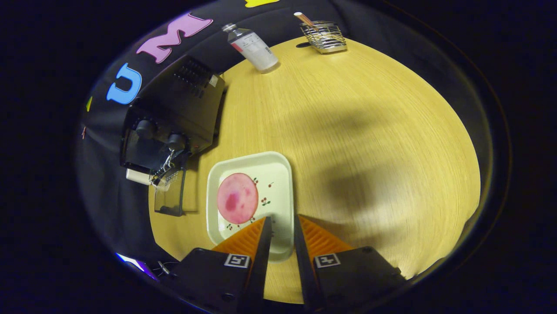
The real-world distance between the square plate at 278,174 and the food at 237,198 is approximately 7 centimetres.
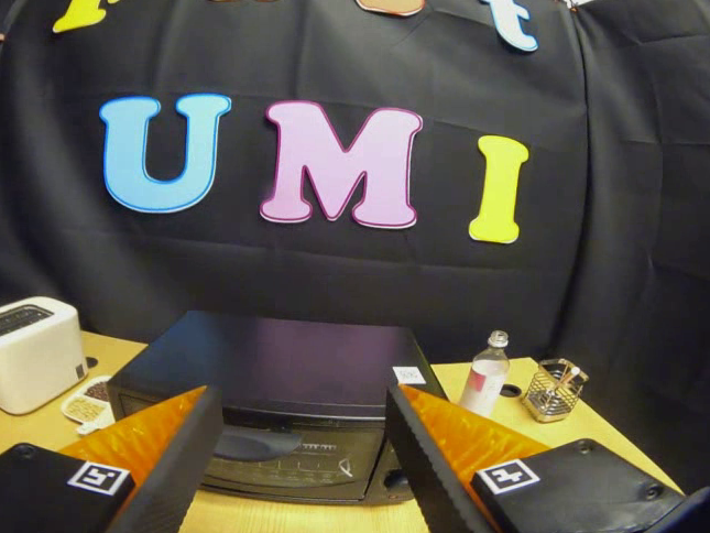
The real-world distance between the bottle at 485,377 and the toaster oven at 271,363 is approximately 34 centimetres.
